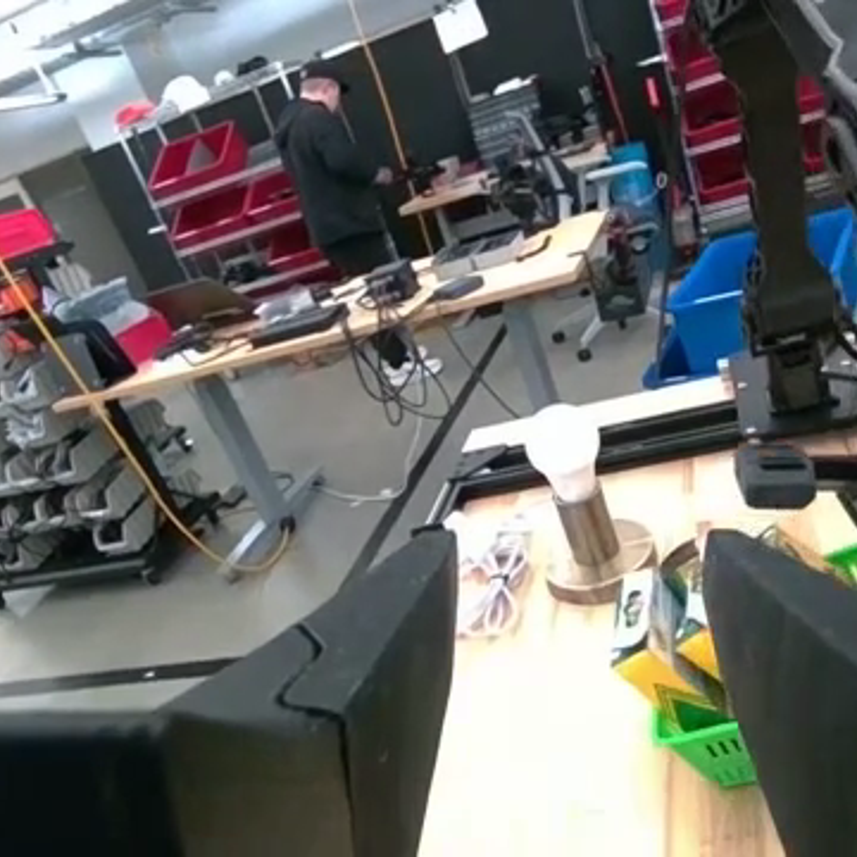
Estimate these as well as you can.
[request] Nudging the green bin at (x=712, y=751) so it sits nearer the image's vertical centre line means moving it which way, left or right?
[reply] left
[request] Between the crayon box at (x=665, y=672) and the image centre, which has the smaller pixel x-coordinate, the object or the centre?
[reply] the centre
